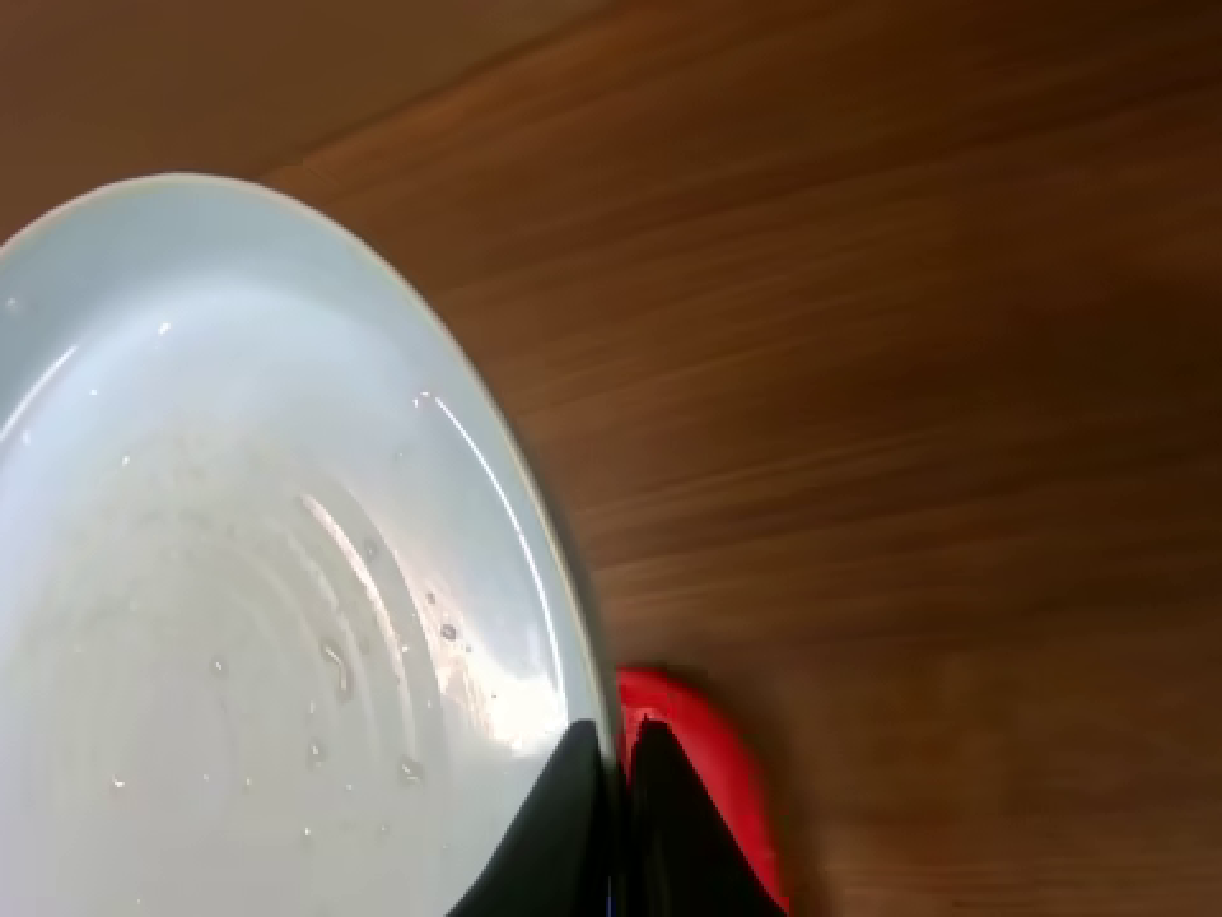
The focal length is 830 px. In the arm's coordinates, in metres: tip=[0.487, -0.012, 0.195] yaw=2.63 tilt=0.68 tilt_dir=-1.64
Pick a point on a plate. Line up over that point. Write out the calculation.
Plate: pixel (204, 663)
Going straight down, the gripper lands at: (813, 657)
Gap right in the image: about -0.082 m
Gap up in the image: about 0.007 m
Image right, in the arm's axes = (cos(yaw), sin(yaw)) = (cos(2.63), sin(2.63)) = (-0.872, 0.490)
Image up, in the arm's axes = (-sin(yaw), cos(yaw)) = (-0.490, -0.872)
Move = gap right * image right + gap up * image up = -0.082 * (-0.872, 0.490) + 0.007 * (-0.490, -0.872) = (0.068, -0.046) m
Goal = tip + move = (0.487, -0.012) + (0.068, -0.046) = (0.555, -0.058) m
Distance to move = sqrt(0.068^2 + (-0.046)^2) = 0.082 m
Lined up before the move (within 0.02 m)? 0.082 >= 0.02, so no
